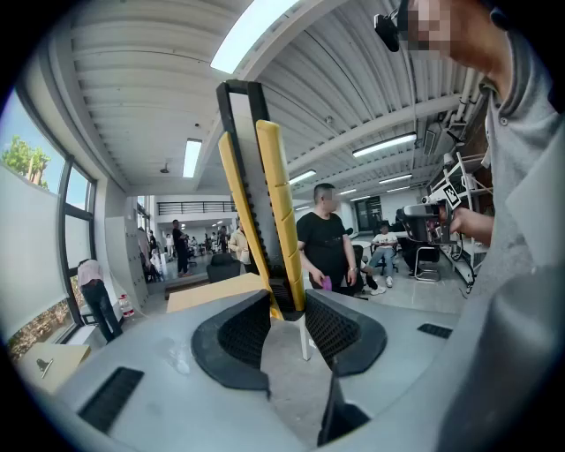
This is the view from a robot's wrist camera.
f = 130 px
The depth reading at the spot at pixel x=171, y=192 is 2.93 meters.
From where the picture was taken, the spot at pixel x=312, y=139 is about 2.31 meters away.
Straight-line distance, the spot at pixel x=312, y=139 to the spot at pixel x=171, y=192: 3.72 meters.
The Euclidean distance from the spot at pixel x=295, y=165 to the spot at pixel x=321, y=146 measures 0.82 meters.
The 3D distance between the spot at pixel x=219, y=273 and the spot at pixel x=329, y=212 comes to 1.73 meters.
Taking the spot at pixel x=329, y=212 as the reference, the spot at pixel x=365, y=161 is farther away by 2.21 meters.
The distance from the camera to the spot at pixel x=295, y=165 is 3.12 meters.
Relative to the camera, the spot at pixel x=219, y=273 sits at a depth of 1.81 meters.
